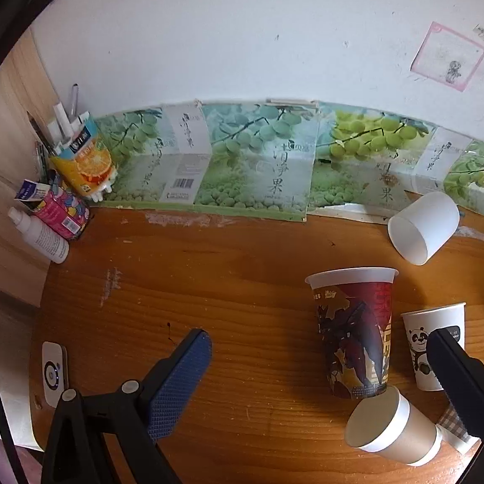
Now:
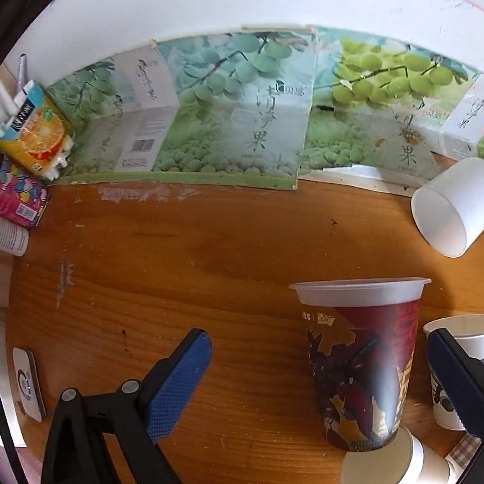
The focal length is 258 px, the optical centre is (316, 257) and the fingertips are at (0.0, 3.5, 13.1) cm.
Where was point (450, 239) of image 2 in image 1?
[417, 252]
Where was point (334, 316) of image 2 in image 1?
[335, 291]
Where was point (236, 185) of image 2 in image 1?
[262, 217]
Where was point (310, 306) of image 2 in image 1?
[319, 288]
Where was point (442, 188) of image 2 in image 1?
[409, 215]
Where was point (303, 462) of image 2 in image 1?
[314, 428]
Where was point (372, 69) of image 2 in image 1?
[358, 131]
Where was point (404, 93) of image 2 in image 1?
[382, 147]
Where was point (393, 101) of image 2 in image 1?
[375, 153]
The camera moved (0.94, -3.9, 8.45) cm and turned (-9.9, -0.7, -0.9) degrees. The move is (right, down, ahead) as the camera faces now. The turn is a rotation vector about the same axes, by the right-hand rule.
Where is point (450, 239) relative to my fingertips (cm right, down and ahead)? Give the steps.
Match in image 1: (417, 252)
Lens distortion: noticeable, but triangulation still works here
Without the rotation = (417, 252) rotated by (9.9, 0.7, 0.9) degrees = (423, 208)
Parallax in y = 208 − 239 = -31 px
Pixels from centre = 208 − 257 = -49 px
Depth = (focal length × move down − pixels from centre × move ahead) ÷ parallax = (258 × (-3.9) − (-49) × 8.45) ÷ (-31) = (-1006.2 − (-414.05)) ÷ (-31) = -592.15 ÷ (-31) = 19.1 cm
Right of the camera ≈ 11.0 cm
Down from the camera ≈ -1.5 cm
Offset = (right, down, depth) − fingertips = (11.0, -1.5, 19.1) − (0.0, 3.5, 13.1) = (11.0, -5.0, 6.0) cm
Between the fingers? no
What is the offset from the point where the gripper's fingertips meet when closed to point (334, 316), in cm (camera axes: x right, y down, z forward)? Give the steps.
Match in image 1: (335, 291)
Lens distortion: small
Without the rotation = (335, 291) rotated by (9.9, 0.7, 0.9) degrees = (338, 247)
Parallax in y = 247 − 316 = -69 px
Pixels from centre = 247 − 257 = -10 px
Depth = (focal length × move down − pixels from centre × move ahead) ÷ parallax = (258 × (-3.9) − (-10) × 8.45) ÷ (-69) = (-1006.2 − (-84.5)) ÷ (-69) = -921.7 ÷ (-69) = 13.4 cm
Right of the camera = (x − centre x) × depth ÷ focal length = (334 − 316) × 13.4 ÷ 258 = 0.9 cm
Down from the camera = (y − centre y) × depth ÷ focal length = (316 − 257) × 13.4 ÷ 258 = 3.1 cm
Offset = (right, down, depth) − fingertips = (0.9, 3.1, 13.4) − (0.0, 3.5, 13.1) = (0.9, -0.4, 0.3) cm
Between the fingers? yes
